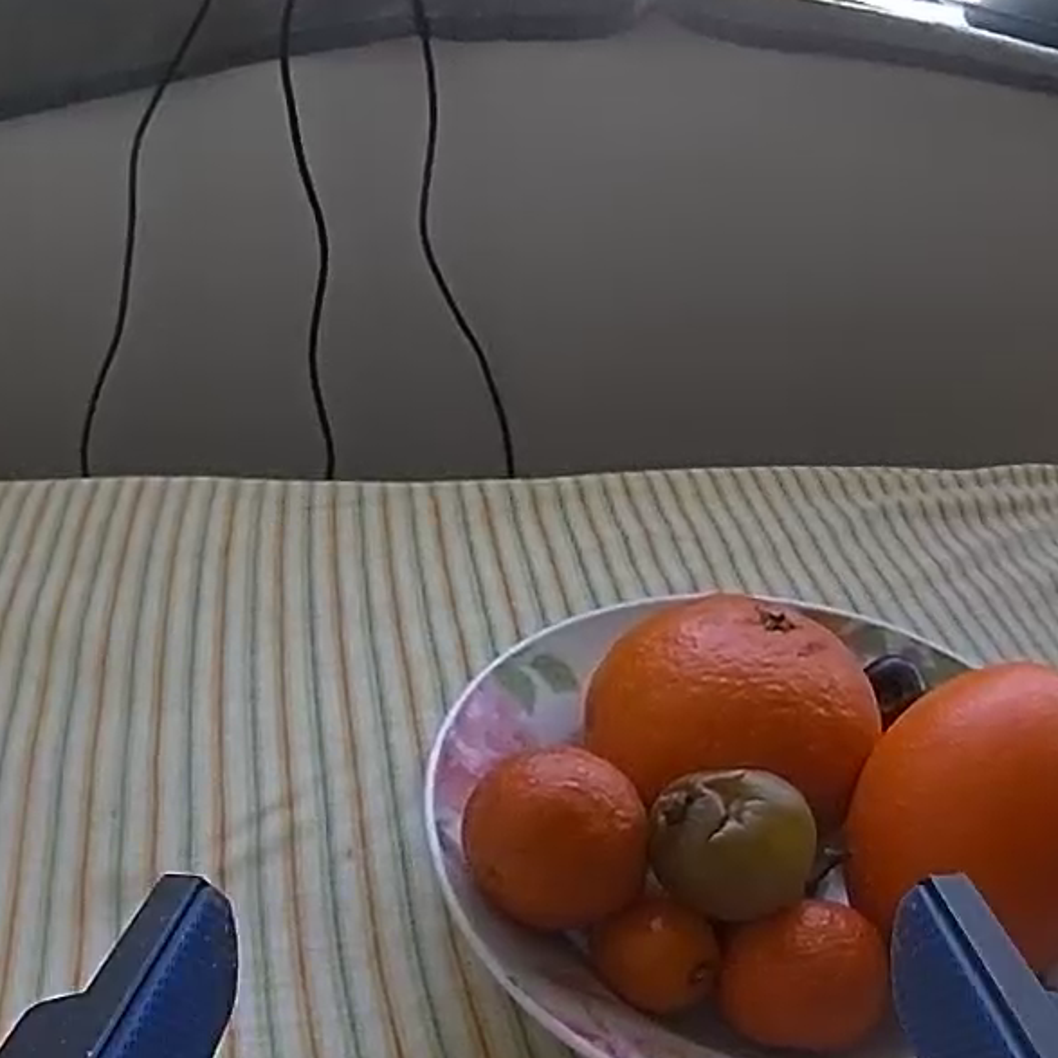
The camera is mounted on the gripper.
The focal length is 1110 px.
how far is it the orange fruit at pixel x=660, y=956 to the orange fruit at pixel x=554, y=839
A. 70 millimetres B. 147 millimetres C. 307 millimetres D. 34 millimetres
D
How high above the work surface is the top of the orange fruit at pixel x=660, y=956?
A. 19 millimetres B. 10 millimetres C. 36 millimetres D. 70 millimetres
C
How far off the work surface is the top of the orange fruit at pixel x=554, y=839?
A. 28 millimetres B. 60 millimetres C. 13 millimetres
B
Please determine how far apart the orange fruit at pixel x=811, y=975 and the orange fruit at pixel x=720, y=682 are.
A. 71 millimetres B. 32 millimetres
A
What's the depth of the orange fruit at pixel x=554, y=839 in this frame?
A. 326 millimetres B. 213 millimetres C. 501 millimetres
B
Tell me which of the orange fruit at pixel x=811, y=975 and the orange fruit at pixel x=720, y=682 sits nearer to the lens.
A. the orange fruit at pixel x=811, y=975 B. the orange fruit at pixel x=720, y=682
A
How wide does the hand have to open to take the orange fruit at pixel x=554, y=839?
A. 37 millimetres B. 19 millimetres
A
